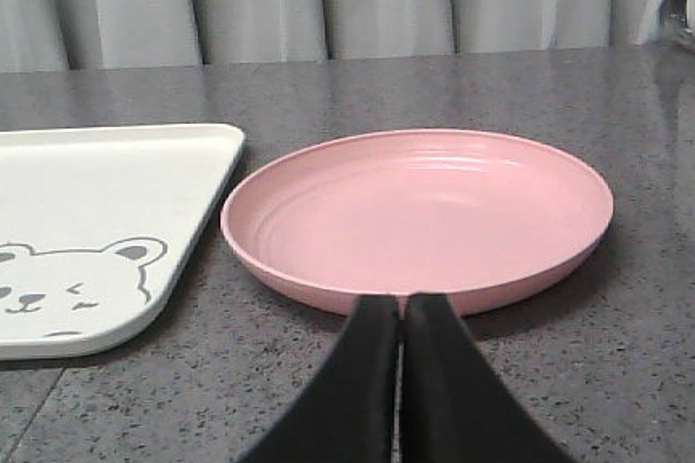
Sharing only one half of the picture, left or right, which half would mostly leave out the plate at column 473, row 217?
left
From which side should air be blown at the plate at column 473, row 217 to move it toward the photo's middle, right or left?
right
